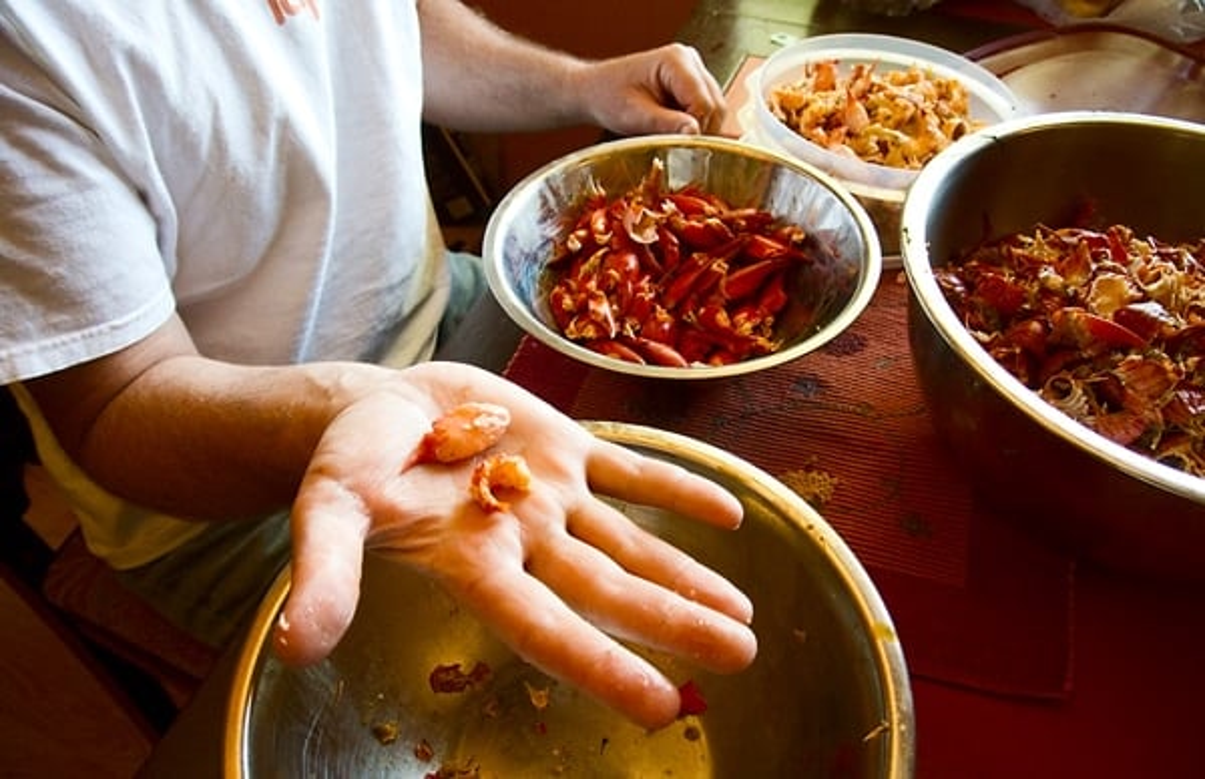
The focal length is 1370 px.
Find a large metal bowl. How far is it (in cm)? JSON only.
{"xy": [715, 175], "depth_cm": 101.3}
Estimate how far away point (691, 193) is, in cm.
101.1
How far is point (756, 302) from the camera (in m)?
0.956
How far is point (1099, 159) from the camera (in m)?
0.928
